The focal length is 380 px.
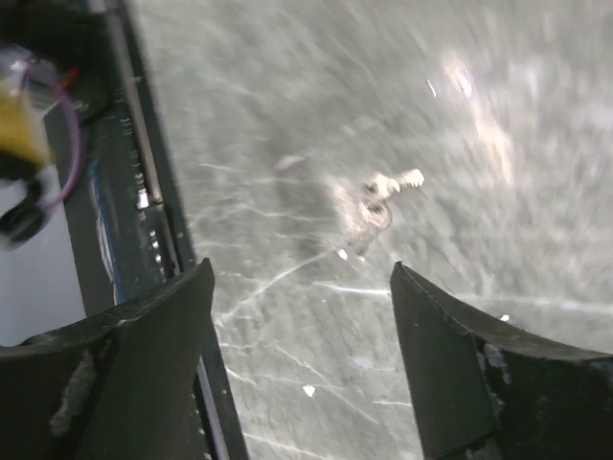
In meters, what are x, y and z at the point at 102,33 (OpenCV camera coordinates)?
(-0.232, -0.215, 0.410)

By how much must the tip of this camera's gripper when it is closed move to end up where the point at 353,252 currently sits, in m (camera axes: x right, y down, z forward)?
(0.035, -0.001, 0.126)

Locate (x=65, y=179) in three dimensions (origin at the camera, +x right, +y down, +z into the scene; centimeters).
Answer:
(-27.7, -5.4, 41.7)

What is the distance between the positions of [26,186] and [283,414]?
0.23 m

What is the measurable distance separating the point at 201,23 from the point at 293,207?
205 millimetres

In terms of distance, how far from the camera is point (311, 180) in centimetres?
29.4

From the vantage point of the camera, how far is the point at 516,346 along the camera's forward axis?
0.07 metres

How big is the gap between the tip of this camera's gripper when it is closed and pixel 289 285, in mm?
150

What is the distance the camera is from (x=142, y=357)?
92 mm

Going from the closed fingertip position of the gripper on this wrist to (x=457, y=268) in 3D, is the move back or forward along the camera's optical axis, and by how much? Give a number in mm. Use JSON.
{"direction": "forward", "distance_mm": 96}

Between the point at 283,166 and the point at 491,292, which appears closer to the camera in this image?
the point at 491,292

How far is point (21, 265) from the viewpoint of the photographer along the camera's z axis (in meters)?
0.45

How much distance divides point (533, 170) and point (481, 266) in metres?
0.07

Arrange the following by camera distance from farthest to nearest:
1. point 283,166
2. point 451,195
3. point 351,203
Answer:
point 283,166 > point 351,203 > point 451,195

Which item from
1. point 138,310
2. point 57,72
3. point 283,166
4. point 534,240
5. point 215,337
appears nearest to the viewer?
point 138,310

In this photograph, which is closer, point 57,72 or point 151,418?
point 151,418

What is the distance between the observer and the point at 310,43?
11.86 inches

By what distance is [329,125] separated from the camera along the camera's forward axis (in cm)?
29.0

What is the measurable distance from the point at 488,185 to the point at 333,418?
7.72 inches

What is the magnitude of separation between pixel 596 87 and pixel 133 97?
0.40m

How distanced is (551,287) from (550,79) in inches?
5.01

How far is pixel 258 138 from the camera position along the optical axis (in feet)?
1.04

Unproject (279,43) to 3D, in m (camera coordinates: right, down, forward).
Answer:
(-0.029, -0.155, 0.314)

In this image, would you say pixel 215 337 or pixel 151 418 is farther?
pixel 215 337

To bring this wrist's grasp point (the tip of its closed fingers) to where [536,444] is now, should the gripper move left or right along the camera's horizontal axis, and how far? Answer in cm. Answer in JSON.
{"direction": "right", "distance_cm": 4.0}

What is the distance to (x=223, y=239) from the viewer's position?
0.33 m

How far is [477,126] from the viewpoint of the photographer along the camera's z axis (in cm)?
24.5
